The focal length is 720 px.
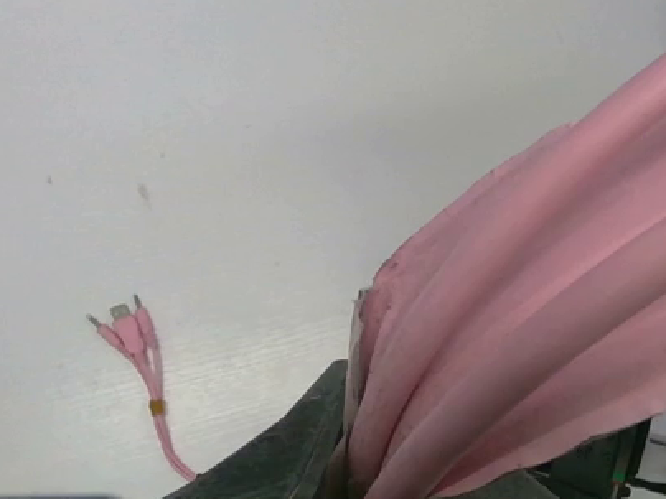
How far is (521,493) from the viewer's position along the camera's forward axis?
0.08 metres

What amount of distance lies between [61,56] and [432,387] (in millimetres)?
629

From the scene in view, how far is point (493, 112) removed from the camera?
2.143ft

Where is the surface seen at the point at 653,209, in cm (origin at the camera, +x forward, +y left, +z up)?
(8.0, -3.7, 0.5)

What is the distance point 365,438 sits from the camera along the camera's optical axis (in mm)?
97

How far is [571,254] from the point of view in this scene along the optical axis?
83 millimetres

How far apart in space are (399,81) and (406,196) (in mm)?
110

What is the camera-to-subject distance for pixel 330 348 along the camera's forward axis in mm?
588

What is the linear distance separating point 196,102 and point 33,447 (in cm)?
30.7

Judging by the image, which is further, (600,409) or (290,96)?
(290,96)

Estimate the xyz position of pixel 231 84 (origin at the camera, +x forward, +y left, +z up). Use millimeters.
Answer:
(646, 86, 142)

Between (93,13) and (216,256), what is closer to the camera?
(216,256)

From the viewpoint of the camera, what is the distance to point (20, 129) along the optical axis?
0.62m

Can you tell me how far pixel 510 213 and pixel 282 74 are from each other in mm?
587

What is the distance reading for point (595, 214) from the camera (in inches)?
3.34

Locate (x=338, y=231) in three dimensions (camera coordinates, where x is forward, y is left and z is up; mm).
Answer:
(616, -7, 15)

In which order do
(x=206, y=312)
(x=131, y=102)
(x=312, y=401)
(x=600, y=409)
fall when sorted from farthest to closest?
(x=131, y=102) > (x=206, y=312) > (x=312, y=401) > (x=600, y=409)

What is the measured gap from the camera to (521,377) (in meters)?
0.08

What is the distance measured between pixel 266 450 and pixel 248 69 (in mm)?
588

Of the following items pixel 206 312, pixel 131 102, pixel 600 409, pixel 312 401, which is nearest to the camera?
pixel 600 409

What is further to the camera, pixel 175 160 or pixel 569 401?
pixel 175 160

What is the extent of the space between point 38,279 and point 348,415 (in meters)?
0.54

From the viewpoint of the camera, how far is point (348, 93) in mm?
651
